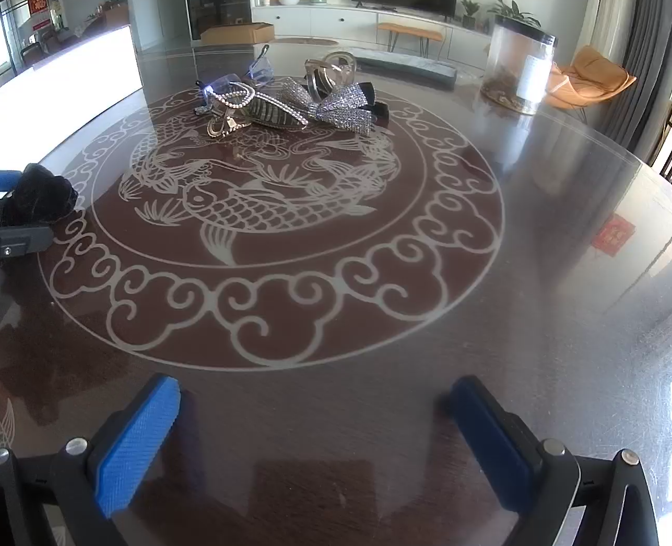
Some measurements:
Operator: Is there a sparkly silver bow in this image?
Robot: yep
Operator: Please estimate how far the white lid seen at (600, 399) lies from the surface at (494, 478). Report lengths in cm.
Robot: no white lid visible
